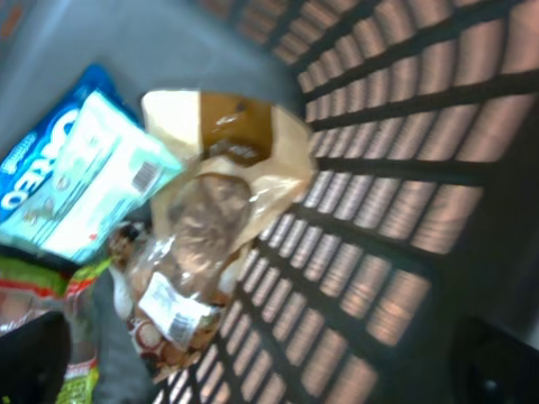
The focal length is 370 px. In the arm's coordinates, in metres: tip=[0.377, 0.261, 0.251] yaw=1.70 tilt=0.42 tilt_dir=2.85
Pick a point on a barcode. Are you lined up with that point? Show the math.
Barcode: pixel (146, 175)
Where the gripper would land: (210, 232)
Error right in the image ≈ -0.047 m
Error up in the image ≈ 0.040 m
Image right, in the arm's axes = (cos(yaw), sin(yaw)) = (cos(1.70), sin(1.70)) = (-0.129, 0.992)
Image up, in the arm's axes = (-sin(yaw), cos(yaw)) = (-0.992, -0.129)
Move = error right × image right + error up × image up = -0.047 × (-0.129, 0.992) + 0.040 × (-0.992, -0.129) = (-0.034, -0.052) m
Goal = tip + move = (0.377, 0.261) + (-0.034, -0.052) = (0.343, 0.209) m
Distance to move = √((-0.034)² + (-0.052)²) = 0.062 m
Lined up (within 0.02 m)? 0.062 ≥ 0.02, so no
